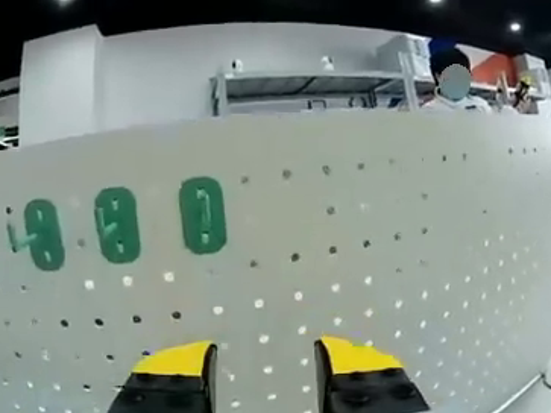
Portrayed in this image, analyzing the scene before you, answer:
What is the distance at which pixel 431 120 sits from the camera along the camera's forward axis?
0.716 feet

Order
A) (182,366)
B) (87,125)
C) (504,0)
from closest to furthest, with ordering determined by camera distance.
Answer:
(182,366) → (87,125) → (504,0)

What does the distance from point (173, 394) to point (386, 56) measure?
3119 millimetres

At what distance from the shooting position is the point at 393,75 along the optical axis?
2.320 meters

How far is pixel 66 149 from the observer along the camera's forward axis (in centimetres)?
16.0

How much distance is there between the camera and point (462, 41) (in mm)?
3274

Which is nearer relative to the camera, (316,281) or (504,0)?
(316,281)

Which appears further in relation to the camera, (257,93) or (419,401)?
(257,93)

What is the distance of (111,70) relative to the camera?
7.615 feet

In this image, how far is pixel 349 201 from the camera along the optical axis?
0.204 meters

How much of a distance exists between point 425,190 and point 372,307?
93 mm

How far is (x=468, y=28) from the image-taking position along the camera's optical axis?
9.874 ft

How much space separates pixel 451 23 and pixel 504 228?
3.956 meters

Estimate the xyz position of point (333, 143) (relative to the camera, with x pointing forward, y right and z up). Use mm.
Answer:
(199, 37, 40)

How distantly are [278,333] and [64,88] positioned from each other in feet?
8.620

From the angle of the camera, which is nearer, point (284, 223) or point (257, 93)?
point (284, 223)

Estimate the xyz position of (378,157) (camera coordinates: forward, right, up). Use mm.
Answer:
(208, 70, 33)

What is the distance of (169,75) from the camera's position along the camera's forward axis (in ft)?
8.054

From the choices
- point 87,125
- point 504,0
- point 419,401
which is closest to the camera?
point 419,401

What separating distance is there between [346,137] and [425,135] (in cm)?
6.8

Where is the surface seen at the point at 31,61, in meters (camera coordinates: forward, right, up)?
(1.892, -2.027, 1.192)

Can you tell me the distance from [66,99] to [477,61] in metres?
4.612

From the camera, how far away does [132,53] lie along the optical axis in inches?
93.12
